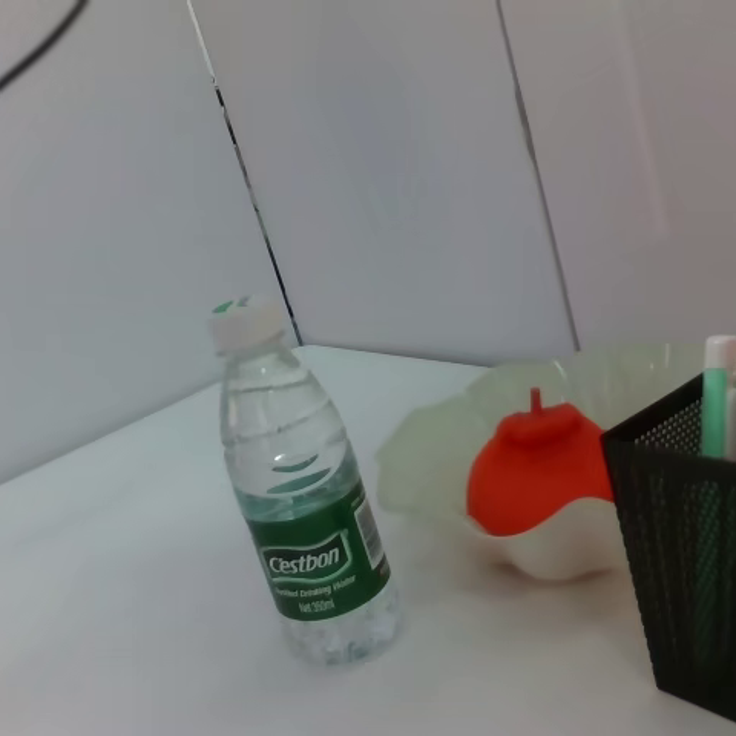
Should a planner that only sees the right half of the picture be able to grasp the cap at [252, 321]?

no

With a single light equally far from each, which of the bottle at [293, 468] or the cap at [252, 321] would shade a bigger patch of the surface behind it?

the bottle

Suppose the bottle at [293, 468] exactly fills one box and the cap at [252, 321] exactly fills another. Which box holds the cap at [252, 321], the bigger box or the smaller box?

the smaller box

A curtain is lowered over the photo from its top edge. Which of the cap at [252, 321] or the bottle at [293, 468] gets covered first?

the cap

